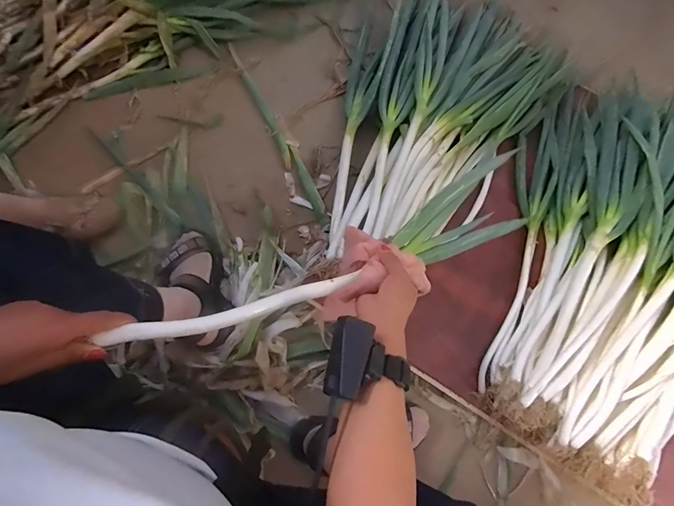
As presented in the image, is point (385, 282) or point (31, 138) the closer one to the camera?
point (385, 282)

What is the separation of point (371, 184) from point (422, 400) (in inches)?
16.31

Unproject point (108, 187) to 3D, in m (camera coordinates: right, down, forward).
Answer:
(-0.481, -0.137, 0.777)

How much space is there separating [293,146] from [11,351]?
622 mm

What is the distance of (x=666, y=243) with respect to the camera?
60.3 centimetres

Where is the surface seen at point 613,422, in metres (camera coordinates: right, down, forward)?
(0.458, 0.280, 0.579)

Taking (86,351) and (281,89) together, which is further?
(281,89)

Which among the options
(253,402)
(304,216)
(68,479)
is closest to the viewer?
(68,479)

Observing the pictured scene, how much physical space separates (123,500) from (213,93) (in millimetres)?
849

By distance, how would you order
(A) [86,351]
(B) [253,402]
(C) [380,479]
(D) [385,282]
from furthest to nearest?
1. (B) [253,402]
2. (D) [385,282]
3. (A) [86,351]
4. (C) [380,479]

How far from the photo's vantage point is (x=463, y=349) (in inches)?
25.94

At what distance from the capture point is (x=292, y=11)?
35.52 inches

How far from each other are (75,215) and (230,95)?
0.410 meters

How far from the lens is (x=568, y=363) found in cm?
58.2

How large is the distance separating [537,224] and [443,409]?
0.407 metres

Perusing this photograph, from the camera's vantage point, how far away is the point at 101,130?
2.737 ft

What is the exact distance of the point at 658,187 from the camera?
0.632 metres

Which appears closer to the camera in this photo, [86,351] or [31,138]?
[86,351]

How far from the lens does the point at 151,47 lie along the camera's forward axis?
852 mm

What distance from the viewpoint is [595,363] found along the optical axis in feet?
1.926

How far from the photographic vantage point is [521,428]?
561 millimetres

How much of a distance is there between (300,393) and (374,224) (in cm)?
33.8

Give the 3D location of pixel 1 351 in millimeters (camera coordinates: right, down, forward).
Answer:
(-255, 75, 278)
